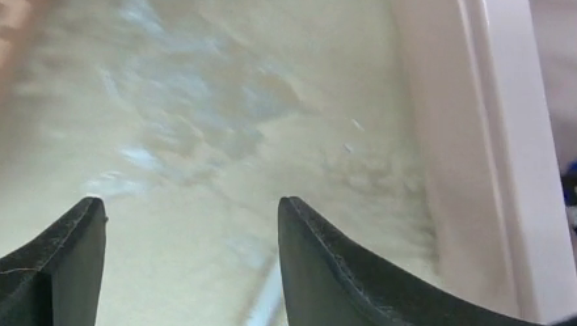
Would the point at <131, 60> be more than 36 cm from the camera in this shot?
no

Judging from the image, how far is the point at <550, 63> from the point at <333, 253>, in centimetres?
23.2 cm

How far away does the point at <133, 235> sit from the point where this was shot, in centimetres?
28.0 cm

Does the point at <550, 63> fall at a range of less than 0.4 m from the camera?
yes

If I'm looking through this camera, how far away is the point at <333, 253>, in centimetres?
10.5 cm

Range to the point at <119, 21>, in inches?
10.8 in

